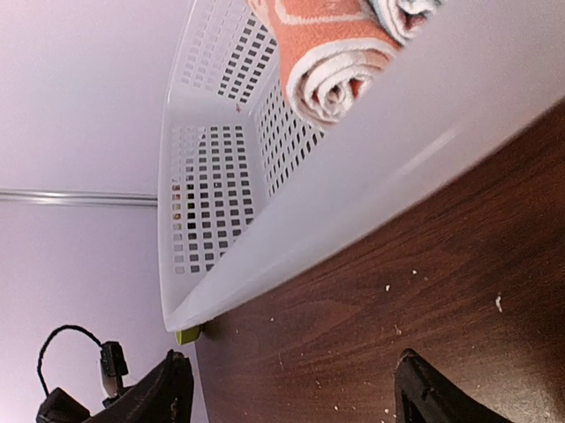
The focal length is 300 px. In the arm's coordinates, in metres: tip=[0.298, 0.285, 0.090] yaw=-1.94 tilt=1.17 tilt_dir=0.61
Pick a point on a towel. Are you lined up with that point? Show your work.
Towel: at (334, 44)
Going straight down, the gripper lands at: (434, 327)
Offset right in the image ≈ 0.013 m (measured in the arm's xy plane; from this camera angle, the point appears left of the landing spot)
Offset up in the image ≈ 0.119 m
Image right, in the arm's axes = (cos(yaw), sin(yaw)) = (cos(-1.94), sin(-1.94)) = (-0.361, -0.933)
Image up, in the arm's axes = (-sin(yaw), cos(yaw)) = (0.933, -0.361)
Move = offset right * image right + offset up * image up = 0.013 * (-0.361, -0.933) + 0.119 * (0.933, -0.361) = (0.106, -0.055) m
Target = tip + move = (0.298, 0.285) + (0.106, -0.055) = (0.404, 0.230) m
Length of the move = sqrt(0.106^2 + (-0.055)^2) = 0.119 m
Lined up (within 0.02 m)? 0.119 >= 0.02, so no
